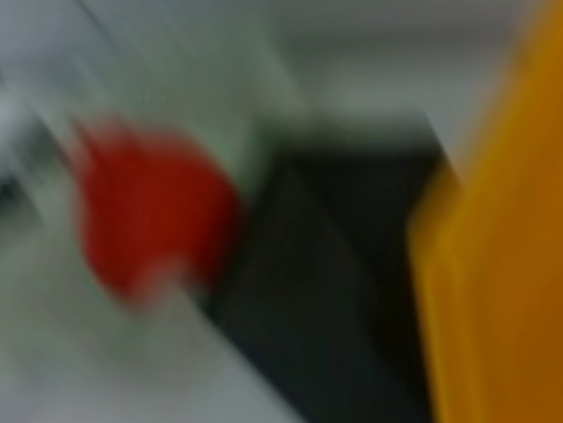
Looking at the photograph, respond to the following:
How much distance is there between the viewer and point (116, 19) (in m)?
0.627

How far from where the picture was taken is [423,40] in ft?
1.788

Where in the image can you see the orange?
(154,208)

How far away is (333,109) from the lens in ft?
1.863

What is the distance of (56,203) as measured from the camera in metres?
0.574

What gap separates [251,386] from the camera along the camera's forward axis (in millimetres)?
453

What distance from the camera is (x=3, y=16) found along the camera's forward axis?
67.2 centimetres

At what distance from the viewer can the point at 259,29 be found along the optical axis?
583 mm

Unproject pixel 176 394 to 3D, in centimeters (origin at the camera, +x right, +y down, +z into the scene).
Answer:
(-5.3, 9.2, 47.7)

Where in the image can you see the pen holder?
(316, 299)

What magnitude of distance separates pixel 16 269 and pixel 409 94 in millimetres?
256

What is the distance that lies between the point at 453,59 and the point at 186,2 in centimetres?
17.3

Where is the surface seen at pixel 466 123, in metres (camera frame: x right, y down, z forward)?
(0.100, -0.047, 0.496)

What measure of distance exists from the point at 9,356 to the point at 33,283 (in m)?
0.045

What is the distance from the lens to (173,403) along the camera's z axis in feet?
1.556
